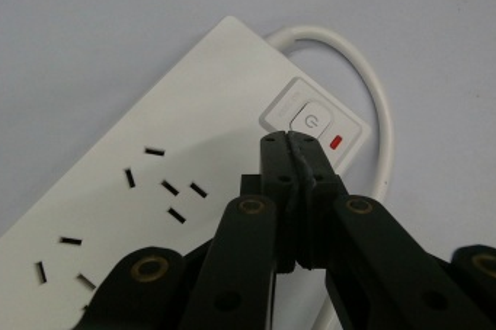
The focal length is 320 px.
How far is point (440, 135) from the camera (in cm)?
17.2
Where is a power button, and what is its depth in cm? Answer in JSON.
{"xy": [310, 122], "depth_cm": 13.4}
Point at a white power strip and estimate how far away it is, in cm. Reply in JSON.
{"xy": [141, 195], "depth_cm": 12.2}
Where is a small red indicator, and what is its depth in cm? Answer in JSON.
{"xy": [336, 141], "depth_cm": 13.5}
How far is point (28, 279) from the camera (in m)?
0.11
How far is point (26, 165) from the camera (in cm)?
14.1
